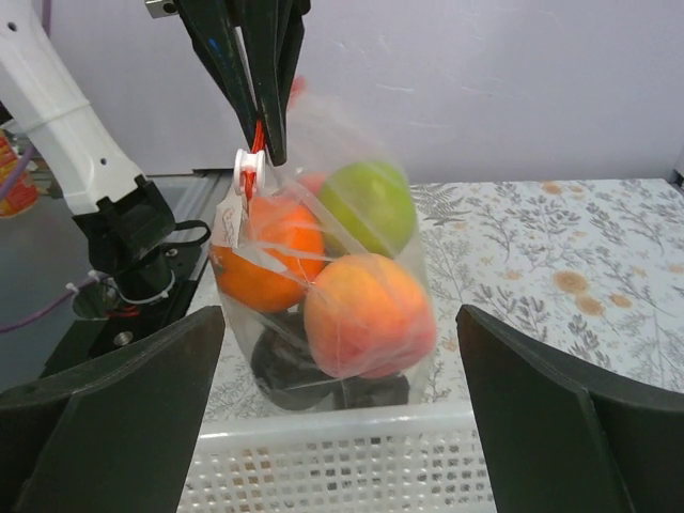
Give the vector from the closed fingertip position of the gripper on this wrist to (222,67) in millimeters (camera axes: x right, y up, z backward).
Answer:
(-45, 95, -14)

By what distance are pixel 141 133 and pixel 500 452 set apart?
77.3cm

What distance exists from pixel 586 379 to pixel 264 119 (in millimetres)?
146

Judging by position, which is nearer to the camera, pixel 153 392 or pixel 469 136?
pixel 153 392

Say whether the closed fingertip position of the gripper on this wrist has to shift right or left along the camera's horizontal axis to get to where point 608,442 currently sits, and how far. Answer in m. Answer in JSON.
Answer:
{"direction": "right", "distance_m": 0.042}

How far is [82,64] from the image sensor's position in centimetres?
65.2

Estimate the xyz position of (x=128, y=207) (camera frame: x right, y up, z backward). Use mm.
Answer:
(-216, 54, -422)

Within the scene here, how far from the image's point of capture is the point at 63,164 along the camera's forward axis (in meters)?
0.384

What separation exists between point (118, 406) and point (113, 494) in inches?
0.66

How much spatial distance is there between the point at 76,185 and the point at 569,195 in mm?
660

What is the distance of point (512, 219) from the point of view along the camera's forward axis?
1.998ft

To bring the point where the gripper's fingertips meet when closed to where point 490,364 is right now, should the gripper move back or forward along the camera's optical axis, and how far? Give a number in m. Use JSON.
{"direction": "back", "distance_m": 0.033}

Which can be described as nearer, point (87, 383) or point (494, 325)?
point (87, 383)

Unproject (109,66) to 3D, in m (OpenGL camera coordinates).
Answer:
(-0.365, 0.305, -0.651)

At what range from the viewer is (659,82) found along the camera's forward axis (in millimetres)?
621

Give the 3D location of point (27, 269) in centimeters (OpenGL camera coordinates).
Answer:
(-43.5, -1.2, -57.2)

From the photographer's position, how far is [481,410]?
12.2cm

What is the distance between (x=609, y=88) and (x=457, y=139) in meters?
0.232

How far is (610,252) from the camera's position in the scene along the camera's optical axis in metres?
0.543

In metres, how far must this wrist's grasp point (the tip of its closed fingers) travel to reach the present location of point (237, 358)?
0.322

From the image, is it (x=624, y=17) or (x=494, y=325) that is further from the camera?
(x=624, y=17)

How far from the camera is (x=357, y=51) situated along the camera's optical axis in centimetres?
61.5

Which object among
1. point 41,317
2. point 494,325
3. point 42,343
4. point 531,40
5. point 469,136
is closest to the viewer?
point 494,325

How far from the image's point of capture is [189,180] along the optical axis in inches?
29.45

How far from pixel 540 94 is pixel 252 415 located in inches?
23.99

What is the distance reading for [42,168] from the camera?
2.359ft

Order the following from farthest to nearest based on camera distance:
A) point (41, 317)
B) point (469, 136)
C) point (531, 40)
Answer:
1. point (469, 136)
2. point (531, 40)
3. point (41, 317)
